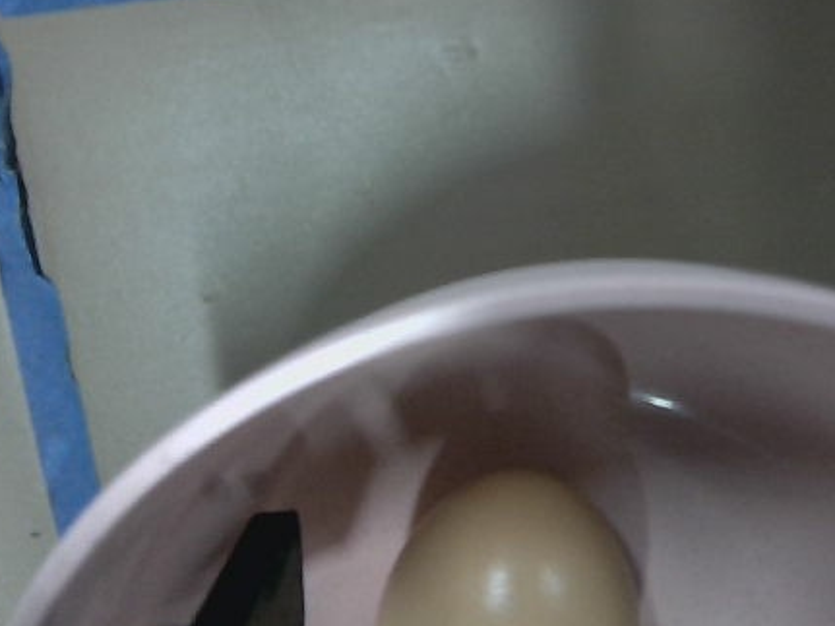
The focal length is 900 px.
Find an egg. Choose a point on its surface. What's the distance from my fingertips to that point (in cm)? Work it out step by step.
Where the fingertips would meet: at (572, 533), depth ≈ 16.0 cm
Egg: at (510, 574), depth ≈ 13.4 cm
Forward = object depth - fingertip depth = 13.4 - 16.0 = -2.6 cm
Right of the fingertips ≈ -1.1 cm
Down from the fingertips ≈ -0.3 cm
Straight-line distance = √(forward² + right² + down²) = √((-2.6)² + (-1.1)² + (-0.3)²) = 2.8 cm
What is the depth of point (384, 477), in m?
0.157
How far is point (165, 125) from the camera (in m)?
0.155
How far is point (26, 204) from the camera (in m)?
0.158
